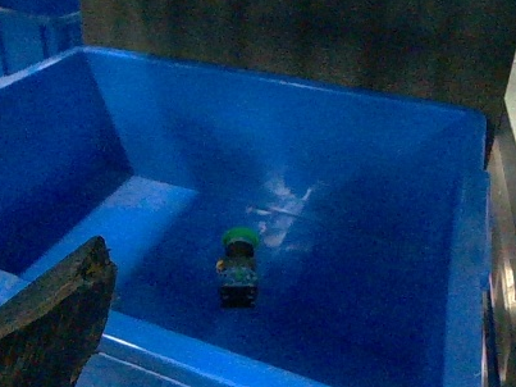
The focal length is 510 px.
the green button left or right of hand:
left
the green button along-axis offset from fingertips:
0.285 m
